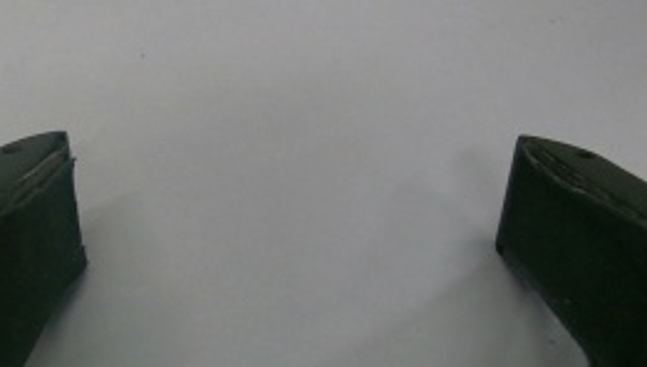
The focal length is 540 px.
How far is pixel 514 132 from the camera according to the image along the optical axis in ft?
0.42

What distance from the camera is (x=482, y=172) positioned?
0.12 m

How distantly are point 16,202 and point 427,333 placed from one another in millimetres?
71

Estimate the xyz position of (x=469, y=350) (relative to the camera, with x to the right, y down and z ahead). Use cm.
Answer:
(2.5, 2.9, 9.8)

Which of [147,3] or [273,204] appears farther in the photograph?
[147,3]

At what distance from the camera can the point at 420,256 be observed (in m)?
0.11

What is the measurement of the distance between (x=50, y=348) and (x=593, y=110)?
12.7 cm

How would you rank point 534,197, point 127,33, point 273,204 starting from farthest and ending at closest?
point 127,33 > point 273,204 > point 534,197

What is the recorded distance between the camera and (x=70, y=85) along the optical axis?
120 mm

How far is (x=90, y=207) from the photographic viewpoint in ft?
0.34

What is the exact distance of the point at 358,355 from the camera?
9.5 cm

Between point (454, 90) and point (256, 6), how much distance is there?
5.6 cm

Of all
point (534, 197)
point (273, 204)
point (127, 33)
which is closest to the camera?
point (534, 197)

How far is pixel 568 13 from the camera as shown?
6.03 inches

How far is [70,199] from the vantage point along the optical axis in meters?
0.08

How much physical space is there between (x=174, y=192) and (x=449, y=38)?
8.1 cm

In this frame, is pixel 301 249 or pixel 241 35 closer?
pixel 301 249

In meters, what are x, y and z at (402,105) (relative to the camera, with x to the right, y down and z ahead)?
(0.018, -0.018, 0.128)

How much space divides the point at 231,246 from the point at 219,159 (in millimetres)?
21

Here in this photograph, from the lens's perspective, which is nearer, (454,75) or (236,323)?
(236,323)

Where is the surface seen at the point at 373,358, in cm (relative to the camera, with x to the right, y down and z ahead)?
(0.8, 3.0, 9.5)

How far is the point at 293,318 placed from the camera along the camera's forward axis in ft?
0.32

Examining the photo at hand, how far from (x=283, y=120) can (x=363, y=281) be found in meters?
0.04
